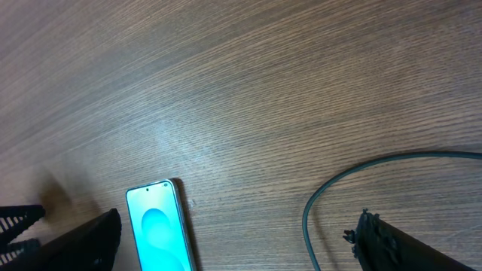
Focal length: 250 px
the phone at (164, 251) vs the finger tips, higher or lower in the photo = lower
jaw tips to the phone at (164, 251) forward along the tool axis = 0.11 m
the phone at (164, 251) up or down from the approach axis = down
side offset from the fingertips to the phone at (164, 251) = 0.08 m to the left
